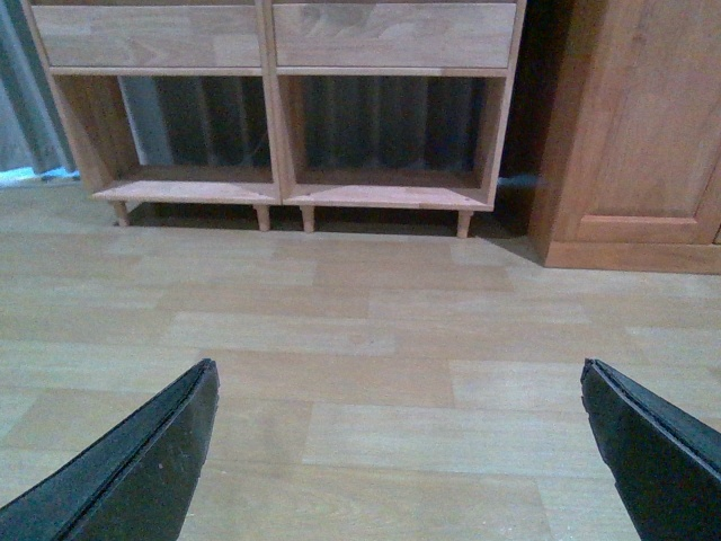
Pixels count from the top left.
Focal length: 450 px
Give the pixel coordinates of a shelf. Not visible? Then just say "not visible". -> <272, 125>
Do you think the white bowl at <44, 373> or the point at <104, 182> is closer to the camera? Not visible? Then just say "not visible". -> not visible
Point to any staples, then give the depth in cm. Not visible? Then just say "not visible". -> not visible
